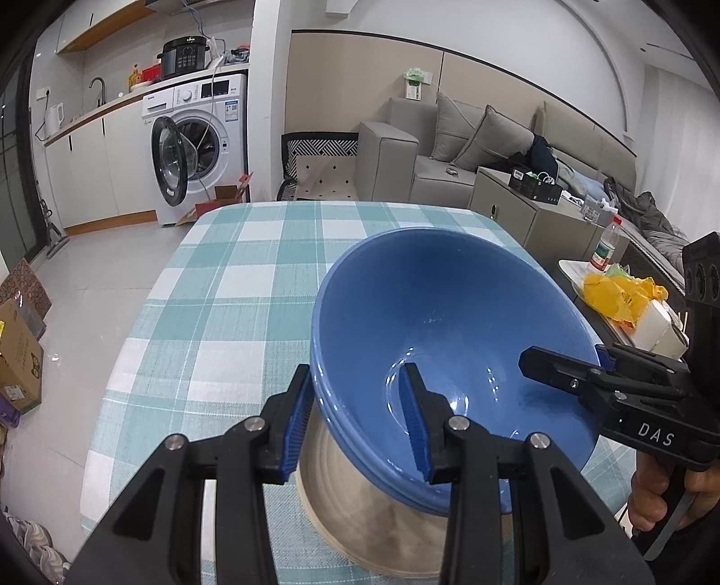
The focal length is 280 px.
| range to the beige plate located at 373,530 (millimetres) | 143 |
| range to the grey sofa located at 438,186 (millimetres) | 1212 |
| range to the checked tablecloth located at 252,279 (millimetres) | 359 |
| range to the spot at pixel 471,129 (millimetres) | 1395 |
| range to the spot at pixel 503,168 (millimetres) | 1317 |
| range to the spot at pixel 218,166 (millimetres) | 1208 |
